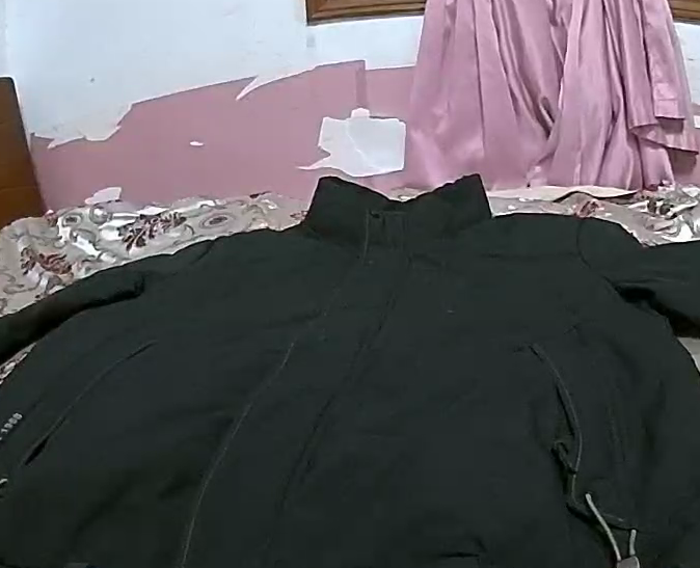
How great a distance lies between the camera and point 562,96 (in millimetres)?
1349

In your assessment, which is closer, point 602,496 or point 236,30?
point 602,496

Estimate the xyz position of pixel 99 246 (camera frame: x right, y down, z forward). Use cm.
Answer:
(-57.1, -10.0, 137.8)

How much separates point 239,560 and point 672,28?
1.463m

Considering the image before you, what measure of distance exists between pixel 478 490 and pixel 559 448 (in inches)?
2.24

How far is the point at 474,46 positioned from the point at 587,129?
1.041ft

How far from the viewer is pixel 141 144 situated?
5.430 feet

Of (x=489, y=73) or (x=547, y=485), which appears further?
(x=489, y=73)

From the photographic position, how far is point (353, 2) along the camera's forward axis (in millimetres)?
1452

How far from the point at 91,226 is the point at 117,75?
464 millimetres

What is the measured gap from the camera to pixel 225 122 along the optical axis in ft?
5.241

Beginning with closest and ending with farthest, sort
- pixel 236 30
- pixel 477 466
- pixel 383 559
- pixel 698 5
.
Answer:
pixel 383 559, pixel 477 466, pixel 698 5, pixel 236 30

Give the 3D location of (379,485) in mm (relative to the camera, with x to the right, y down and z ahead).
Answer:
(15, 104, 318)

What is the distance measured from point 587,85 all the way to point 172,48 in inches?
40.68

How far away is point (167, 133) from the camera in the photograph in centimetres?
163.4

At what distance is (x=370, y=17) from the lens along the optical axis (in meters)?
1.455

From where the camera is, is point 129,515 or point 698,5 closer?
point 129,515

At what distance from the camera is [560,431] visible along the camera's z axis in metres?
0.337

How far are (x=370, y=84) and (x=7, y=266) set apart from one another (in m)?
0.944

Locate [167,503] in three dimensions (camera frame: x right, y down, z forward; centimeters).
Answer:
(-10.3, 11.9, 32.9)

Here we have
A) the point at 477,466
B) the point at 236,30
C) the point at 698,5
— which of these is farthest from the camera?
the point at 236,30

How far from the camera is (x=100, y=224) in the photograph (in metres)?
1.448

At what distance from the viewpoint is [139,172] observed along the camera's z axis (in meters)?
1.679
